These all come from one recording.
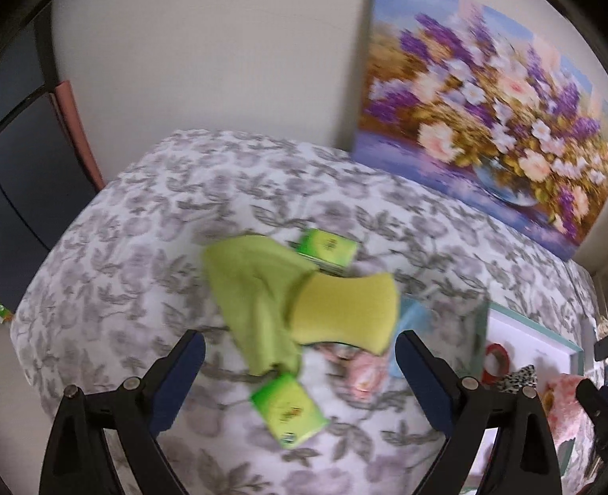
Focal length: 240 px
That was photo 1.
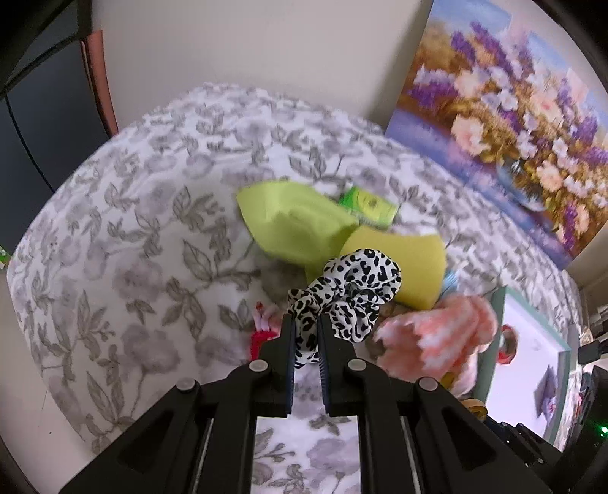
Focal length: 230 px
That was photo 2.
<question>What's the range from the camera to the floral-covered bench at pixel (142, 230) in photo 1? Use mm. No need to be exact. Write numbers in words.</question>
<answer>three hundred thirty-nine millimetres</answer>
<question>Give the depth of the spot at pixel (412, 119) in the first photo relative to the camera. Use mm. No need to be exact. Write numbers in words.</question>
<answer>three hundred fifty-four millimetres</answer>
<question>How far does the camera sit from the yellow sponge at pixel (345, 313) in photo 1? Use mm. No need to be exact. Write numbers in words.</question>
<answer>two hundred eight millimetres</answer>
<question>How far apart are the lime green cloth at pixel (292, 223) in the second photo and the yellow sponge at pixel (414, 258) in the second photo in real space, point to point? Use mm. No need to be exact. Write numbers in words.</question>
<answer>one hundred thirty-one millimetres</answer>
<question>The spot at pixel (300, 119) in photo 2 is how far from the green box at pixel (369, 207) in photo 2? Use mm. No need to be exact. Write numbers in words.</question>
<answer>two hundred fifty-nine millimetres</answer>
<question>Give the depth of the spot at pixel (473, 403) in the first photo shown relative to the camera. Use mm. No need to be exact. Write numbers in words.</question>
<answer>fifty-two millimetres</answer>
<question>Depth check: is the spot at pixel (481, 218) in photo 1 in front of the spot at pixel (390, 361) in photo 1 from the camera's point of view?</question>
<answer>nope</answer>
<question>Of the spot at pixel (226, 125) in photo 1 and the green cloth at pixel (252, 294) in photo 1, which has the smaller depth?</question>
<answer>the green cloth at pixel (252, 294) in photo 1</answer>
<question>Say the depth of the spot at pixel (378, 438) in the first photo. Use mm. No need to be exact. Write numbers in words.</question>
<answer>one hundred eighty millimetres</answer>
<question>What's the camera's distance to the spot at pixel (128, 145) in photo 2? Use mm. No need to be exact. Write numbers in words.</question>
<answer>three hundred seventeen millimetres</answer>
